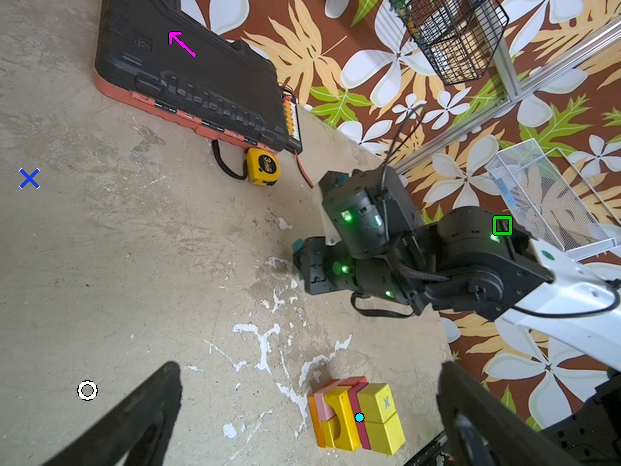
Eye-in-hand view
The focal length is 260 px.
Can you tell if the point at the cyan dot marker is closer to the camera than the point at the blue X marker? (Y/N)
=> N
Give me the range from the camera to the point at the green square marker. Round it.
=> 22 cm
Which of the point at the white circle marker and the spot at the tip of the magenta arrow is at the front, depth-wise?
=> the point at the white circle marker
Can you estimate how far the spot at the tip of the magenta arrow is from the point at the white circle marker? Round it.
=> 40 cm
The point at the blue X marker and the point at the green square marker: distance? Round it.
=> 43 cm
